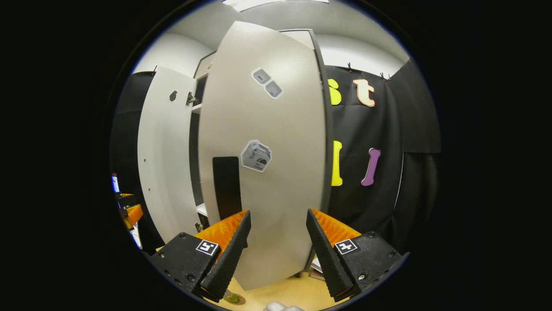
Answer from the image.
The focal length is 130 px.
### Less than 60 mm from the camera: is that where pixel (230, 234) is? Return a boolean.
False

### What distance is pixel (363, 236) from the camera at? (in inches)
~2.5 in

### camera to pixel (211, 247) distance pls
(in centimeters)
~5.7 cm

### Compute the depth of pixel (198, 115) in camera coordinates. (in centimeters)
~45.3 cm

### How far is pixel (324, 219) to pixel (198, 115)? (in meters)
~0.574 m

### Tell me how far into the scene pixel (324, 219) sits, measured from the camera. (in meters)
~0.113 m

